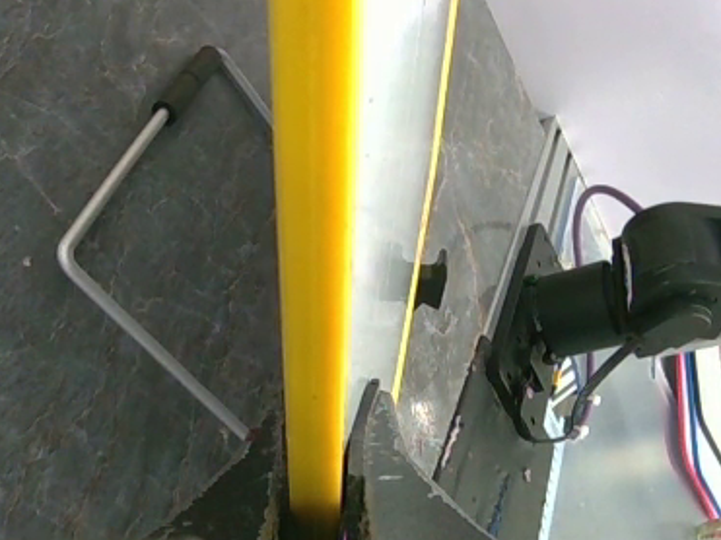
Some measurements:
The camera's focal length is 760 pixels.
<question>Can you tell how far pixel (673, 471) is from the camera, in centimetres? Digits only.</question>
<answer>84.3</answer>
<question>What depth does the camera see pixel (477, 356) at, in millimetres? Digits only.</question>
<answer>492</answer>
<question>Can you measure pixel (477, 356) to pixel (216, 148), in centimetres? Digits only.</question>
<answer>24.1</answer>
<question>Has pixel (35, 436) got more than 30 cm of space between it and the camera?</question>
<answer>No.</answer>
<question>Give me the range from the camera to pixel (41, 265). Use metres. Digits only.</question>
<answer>0.234</answer>
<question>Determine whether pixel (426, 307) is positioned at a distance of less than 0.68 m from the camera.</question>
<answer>Yes.</answer>
